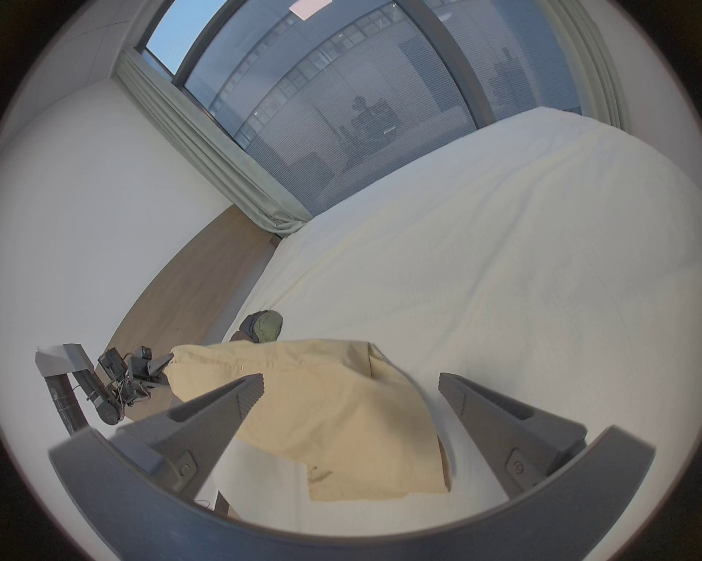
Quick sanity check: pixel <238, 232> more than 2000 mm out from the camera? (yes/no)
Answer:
No.
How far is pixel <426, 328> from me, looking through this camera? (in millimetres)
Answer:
Roughly 280 mm from the viewpoint.
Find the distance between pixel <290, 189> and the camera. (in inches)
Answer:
The camera is 51.0 in from pixel <290, 189>.
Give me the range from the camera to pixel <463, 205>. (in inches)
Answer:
Estimated at 15.8 in.
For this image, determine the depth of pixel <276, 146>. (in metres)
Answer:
Pixel <276, 146> sits about 1.073 m away.
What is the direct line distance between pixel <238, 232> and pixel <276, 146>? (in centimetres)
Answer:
My estimate is 64.5 cm.
